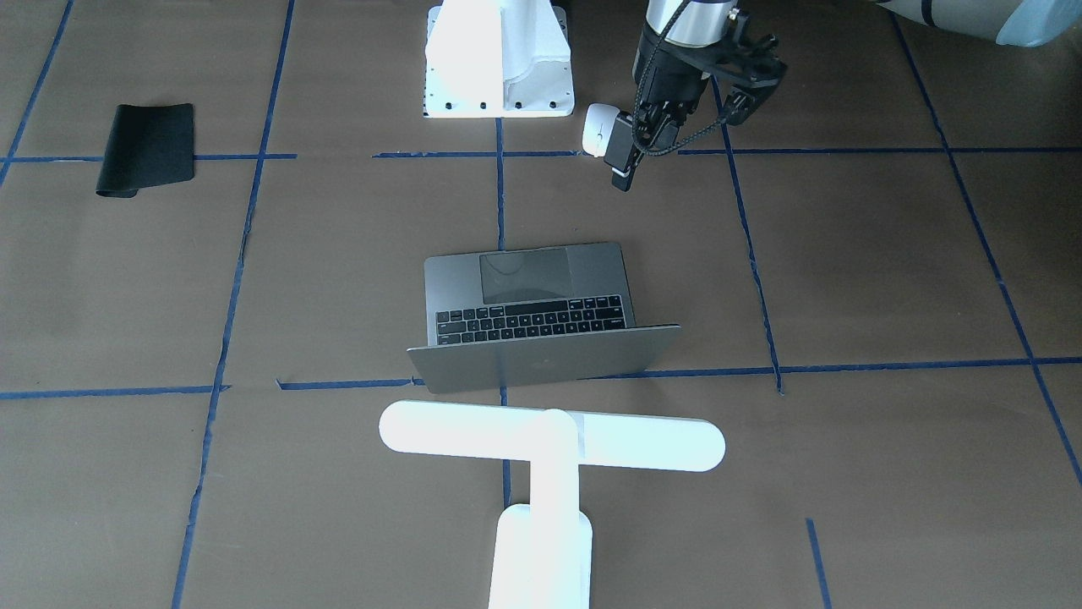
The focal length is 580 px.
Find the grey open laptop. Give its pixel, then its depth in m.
(473, 330), 0.852 m
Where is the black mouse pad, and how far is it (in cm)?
(148, 145), 97.0 cm
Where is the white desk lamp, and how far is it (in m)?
(542, 556), 0.422 m
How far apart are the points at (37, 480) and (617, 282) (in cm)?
82.2
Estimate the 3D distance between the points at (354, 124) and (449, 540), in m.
0.701
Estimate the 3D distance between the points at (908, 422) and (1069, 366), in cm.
28.6
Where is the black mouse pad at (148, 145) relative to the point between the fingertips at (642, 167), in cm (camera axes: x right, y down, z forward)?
-77.1, -10.7, 29.4
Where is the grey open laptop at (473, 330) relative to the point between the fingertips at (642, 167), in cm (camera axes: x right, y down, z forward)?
-21.6, 19.5, 17.6
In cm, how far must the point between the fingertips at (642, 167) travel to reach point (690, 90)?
13.2
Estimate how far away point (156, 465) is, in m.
0.770
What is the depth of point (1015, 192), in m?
1.017
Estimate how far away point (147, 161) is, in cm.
96.4
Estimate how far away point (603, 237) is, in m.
0.936
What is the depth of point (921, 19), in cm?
76.0
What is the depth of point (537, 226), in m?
0.943
